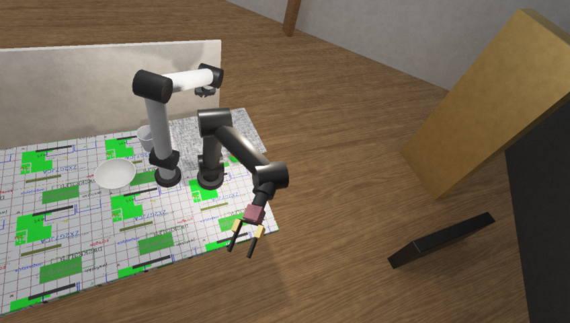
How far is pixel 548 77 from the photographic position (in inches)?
63.97

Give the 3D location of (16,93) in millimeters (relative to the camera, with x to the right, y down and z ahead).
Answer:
(-1327, -337, 1475)

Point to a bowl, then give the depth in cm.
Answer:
(115, 173), 134.0 cm

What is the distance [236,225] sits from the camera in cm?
92.0

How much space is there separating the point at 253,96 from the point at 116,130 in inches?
49.53

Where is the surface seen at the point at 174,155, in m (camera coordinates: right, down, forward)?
(-0.456, -0.026, 1.232)

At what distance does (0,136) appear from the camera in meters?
1.631

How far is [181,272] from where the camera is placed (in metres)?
1.778

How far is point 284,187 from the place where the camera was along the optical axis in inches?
39.48

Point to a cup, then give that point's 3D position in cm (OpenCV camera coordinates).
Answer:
[145, 135], at (-67.2, -12.5, 143.7)

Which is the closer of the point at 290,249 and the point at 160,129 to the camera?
the point at 160,129

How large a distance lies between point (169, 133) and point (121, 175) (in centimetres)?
39.1

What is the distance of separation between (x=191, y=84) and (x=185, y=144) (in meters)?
0.457

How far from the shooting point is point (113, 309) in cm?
160.3

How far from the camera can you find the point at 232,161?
148.3 cm

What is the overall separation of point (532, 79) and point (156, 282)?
8.005ft

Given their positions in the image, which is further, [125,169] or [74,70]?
[74,70]

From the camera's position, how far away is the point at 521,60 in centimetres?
172.7

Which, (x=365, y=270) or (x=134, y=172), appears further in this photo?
(x=365, y=270)
